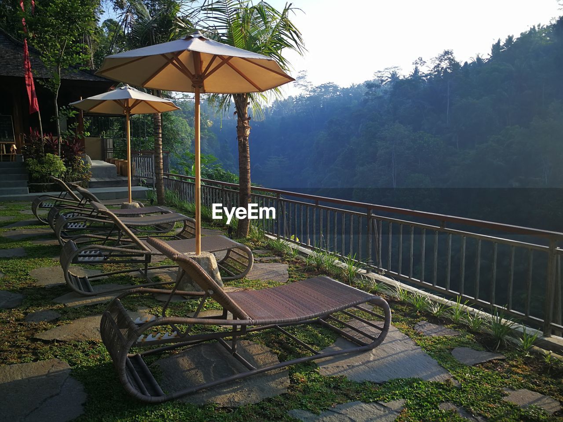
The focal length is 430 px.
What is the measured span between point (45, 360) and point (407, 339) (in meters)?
2.55

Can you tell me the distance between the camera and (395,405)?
2.43 meters

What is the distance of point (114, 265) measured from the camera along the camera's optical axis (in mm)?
5219

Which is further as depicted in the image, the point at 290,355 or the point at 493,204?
the point at 493,204

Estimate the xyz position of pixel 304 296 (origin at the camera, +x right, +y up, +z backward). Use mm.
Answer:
(164, -620, -3133)

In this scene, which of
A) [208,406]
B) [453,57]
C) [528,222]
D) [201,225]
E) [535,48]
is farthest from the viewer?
[453,57]

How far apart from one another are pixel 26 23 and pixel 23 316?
12.0 m

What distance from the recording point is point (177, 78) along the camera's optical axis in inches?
191

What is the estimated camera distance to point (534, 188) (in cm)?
4062

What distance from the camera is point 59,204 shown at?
7.85m

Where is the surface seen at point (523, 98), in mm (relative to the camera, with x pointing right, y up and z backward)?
(25782, 11988, -46125)

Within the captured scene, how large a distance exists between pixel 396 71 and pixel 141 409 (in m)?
80.7

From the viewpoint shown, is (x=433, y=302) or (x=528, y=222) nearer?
(x=433, y=302)

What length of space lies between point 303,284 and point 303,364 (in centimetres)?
70

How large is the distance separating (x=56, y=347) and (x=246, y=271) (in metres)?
2.05

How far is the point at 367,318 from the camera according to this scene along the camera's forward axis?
12.4ft

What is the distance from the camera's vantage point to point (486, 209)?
140ft

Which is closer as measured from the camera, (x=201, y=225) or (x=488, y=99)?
(x=201, y=225)

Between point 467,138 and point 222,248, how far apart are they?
5359 cm

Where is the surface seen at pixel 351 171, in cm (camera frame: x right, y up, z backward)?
(973, 556, -6038)

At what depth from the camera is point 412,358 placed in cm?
302

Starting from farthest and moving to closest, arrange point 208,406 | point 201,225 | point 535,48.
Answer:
point 535,48 > point 201,225 > point 208,406

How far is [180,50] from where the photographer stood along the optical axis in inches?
137
